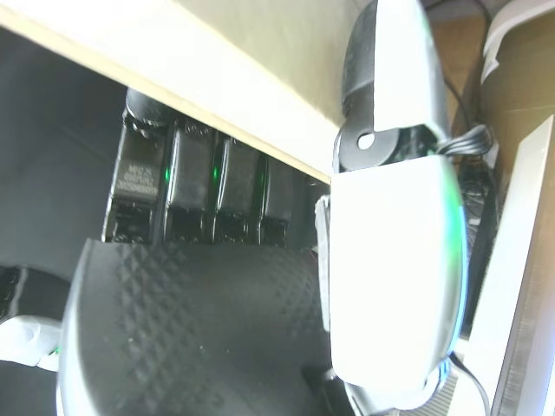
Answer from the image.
1. Need depth of the point at (536, 35) from the camera. Use centimetres. Leave out the unit.
56.2
2. Tell me the distance from the camera to the point at (535, 64). Use centimetres. Leave out the unit.
57.3
3. Please determine how far apart the point at (466, 96) and the point at (541, 200) are. Use centimetres. Leave out the unit.
27.6
4. How far off is the point at (453, 102) from whoever took this picture in centimetres? Leave out the unit.
62.2
